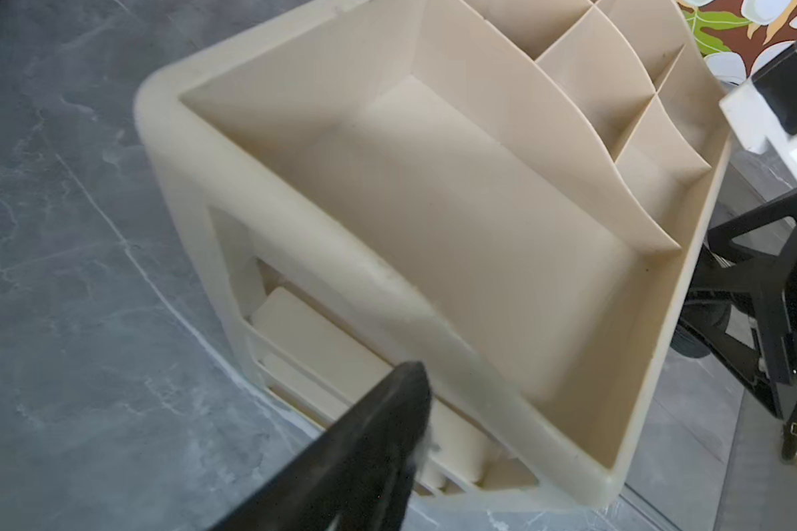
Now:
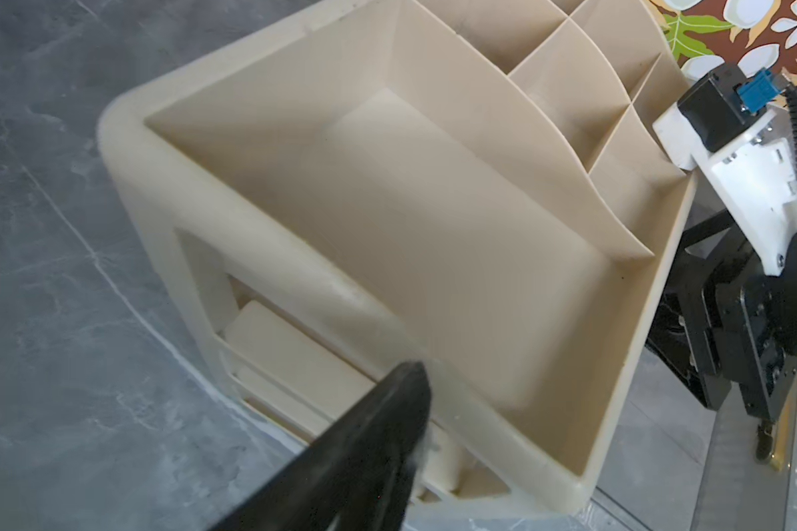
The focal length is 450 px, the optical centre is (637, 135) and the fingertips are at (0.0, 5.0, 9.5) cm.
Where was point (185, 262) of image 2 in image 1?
[216, 242]
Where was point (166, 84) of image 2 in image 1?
[201, 61]
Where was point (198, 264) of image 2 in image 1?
[229, 246]
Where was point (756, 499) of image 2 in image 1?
[782, 500]
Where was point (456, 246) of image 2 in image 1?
[483, 235]
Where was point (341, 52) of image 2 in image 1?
[369, 36]
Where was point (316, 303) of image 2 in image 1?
[348, 286]
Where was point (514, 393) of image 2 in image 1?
[542, 384]
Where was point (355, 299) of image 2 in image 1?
[388, 283]
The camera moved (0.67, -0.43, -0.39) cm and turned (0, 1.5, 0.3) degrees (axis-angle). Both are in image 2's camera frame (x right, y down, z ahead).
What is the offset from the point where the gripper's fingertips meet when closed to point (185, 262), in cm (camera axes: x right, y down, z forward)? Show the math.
Same point in image 1: (216, 242)
Lens distortion: small, but non-square pixels can throw off triangulation
Depth ≈ 12.6 cm
Right of the camera ≈ -12.7 cm
Down from the camera ≈ 3.3 cm
Offset = (right, down, depth) - fingertips = (-12.7, 3.3, 12.6) - (0.0, 5.0, 9.5) = (-12.7, -1.7, 3.1) cm
Would the fingertips close on that exact spot? no
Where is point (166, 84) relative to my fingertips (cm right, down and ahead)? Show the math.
Same point in image 1: (201, 61)
Lens distortion: small, but non-square pixels can throw off triangulation
Depth ≈ 10.9 cm
Right of the camera = (x - centre x) * depth / focal length = (166 - 637) * 10.9 / 450 = -11.4 cm
Down from the camera = (y - centre y) * depth / focal length = (84 - 135) * 10.9 / 450 = -1.2 cm
Offset = (right, down, depth) - fingertips = (-11.4, -1.2, 10.9) - (0.0, 5.0, 9.5) = (-11.4, -6.2, 1.4) cm
Would the fingertips close on that exact spot? no
